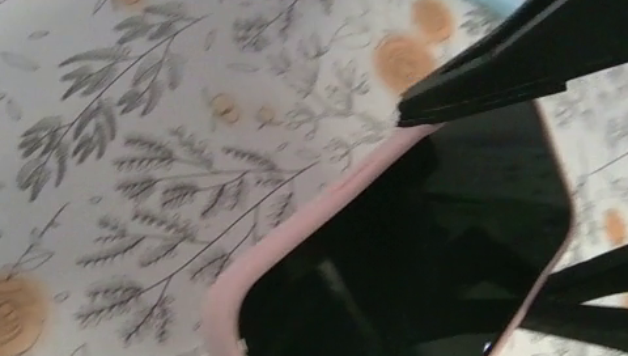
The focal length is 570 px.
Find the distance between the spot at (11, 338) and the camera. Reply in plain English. Along the camera's viewing axis, the spot at (11, 338) is 7.0 in out.
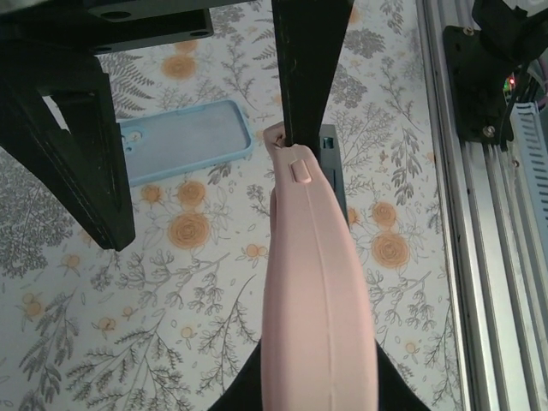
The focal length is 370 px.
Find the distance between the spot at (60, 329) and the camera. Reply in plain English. Along the camera's viewing axis, the spot at (60, 329) is 12.9 in out.
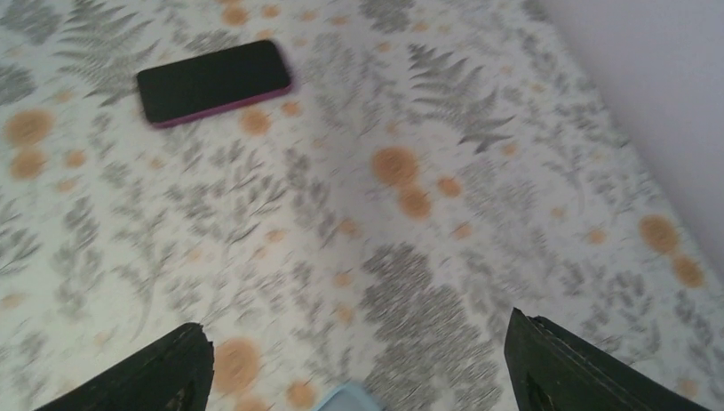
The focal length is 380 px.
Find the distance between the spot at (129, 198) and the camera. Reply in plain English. Along the camera's viewing axis, the spot at (129, 198) is 12.9 in out.
